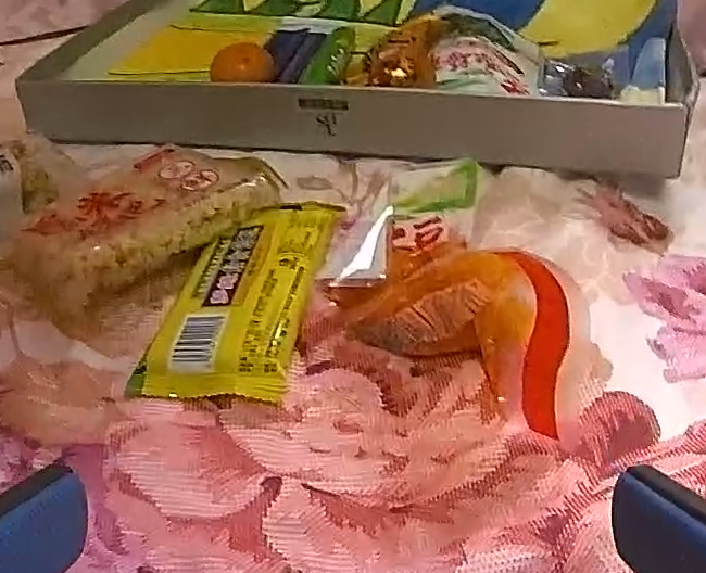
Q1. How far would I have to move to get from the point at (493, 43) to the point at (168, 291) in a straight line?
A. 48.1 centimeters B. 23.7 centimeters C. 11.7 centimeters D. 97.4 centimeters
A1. B

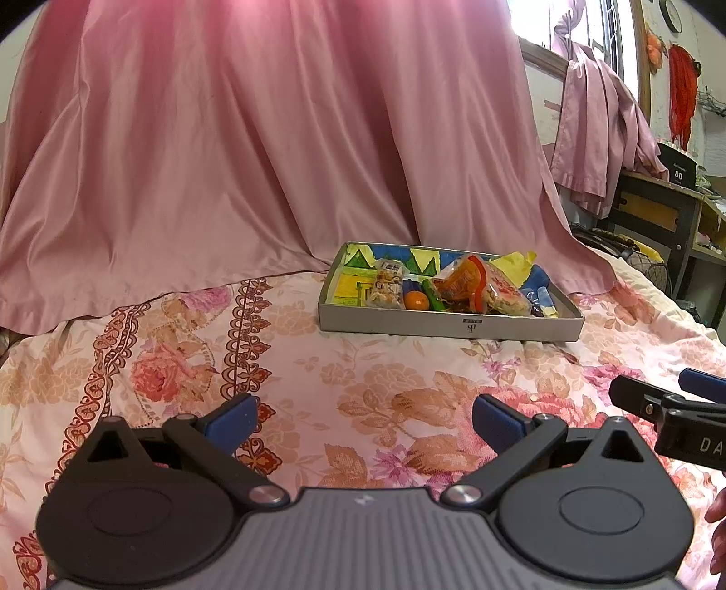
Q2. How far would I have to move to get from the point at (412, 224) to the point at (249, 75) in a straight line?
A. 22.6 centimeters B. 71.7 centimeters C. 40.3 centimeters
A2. C

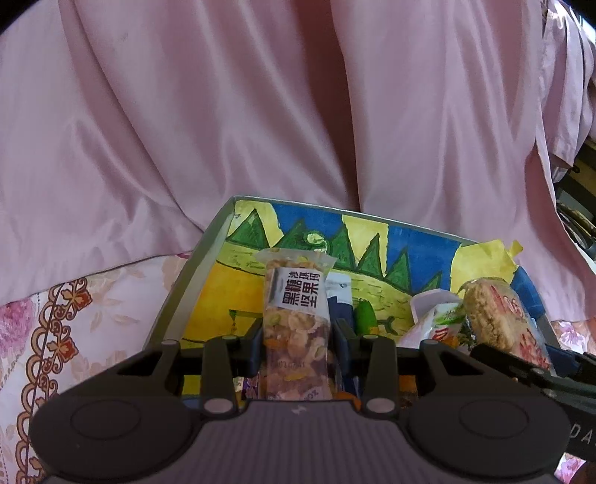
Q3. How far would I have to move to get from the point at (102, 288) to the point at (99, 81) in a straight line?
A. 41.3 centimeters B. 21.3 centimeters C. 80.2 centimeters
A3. B

